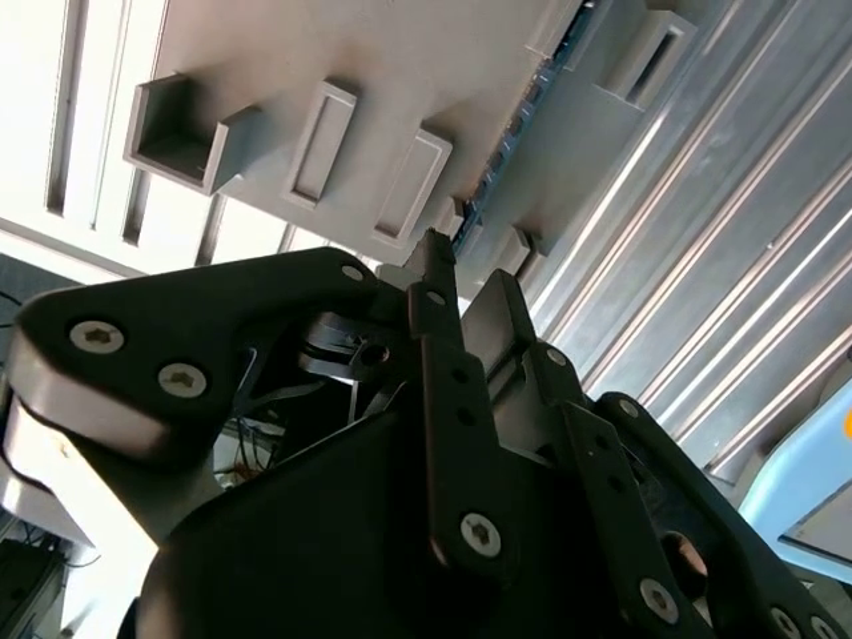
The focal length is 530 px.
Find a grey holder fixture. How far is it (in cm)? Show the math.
Pixel: (167, 145)
Edges: (132, 110), (244, 154)
Span in the image = sqrt((244 - 132)**2 + (154 - 110)**2) = 120 px
Actual span ~ 4.8 cm
Distance from the camera = focal length * actual span / span in the image = 530 * 4.8 / 120 = 21.2 cm
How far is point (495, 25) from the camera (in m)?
0.23
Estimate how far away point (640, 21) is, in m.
0.22
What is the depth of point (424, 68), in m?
0.23
